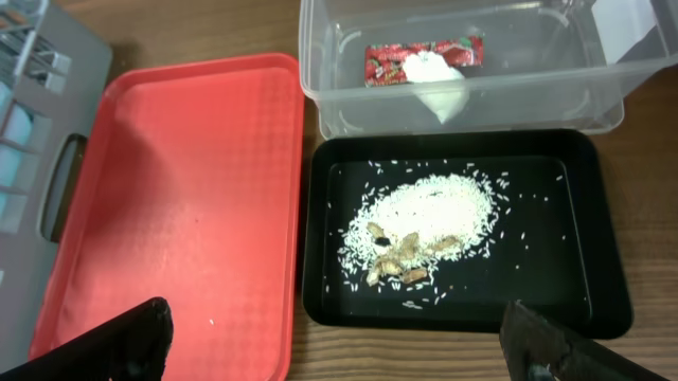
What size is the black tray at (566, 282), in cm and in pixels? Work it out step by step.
Physical size ~ 27.3 cm
Edges: (307, 220), (613, 236)
Size in the image = sqrt((613 - 307)**2 + (236 - 220)**2) = 306 px
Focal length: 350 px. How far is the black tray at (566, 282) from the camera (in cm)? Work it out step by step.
Depth = focal length * physical size / size in the image = 350 * 27.3 / 306 = 31.2 cm
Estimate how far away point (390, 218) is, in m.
0.360
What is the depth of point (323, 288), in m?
0.351
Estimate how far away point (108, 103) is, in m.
0.483
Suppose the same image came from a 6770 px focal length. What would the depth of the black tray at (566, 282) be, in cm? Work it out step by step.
Depth = focal length * physical size / size in the image = 6770 * 27.3 / 306 = 604.0 cm
